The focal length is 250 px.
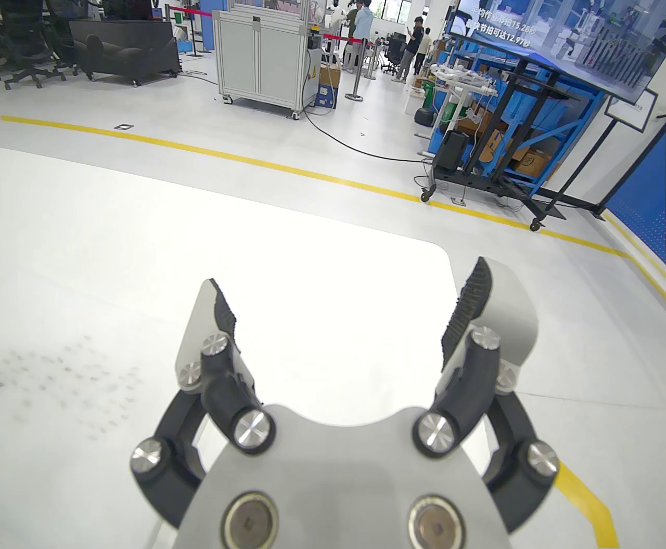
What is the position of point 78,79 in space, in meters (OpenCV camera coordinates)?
(-3.386, -2.379, 2.879)

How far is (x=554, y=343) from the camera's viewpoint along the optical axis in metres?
1.151

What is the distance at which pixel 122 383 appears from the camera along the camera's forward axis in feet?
0.707

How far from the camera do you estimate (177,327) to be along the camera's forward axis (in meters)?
0.263

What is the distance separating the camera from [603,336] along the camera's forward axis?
1233mm

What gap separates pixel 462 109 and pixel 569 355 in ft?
8.070

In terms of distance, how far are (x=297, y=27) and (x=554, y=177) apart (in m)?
2.806

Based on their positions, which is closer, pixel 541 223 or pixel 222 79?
pixel 541 223

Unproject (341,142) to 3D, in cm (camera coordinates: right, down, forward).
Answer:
(7.6, -120.8, 254.0)

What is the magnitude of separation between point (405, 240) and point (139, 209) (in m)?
0.443

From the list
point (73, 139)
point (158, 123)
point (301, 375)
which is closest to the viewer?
point (301, 375)

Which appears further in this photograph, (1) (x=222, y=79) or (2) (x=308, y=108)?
(2) (x=308, y=108)

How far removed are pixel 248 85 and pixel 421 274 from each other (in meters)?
3.158

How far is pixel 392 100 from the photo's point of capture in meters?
4.388

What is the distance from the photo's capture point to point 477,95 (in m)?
2.454

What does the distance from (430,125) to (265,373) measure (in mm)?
4279

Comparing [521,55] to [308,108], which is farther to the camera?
[308,108]

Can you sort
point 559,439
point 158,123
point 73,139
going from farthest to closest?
point 158,123 > point 73,139 > point 559,439

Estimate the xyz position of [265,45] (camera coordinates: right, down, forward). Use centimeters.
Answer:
(-68.4, -214.2, 238.2)

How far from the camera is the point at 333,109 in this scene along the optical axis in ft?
10.981

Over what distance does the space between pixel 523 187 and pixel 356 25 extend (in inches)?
209.13

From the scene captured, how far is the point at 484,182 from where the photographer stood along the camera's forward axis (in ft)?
6.609

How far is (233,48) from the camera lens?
2421 mm
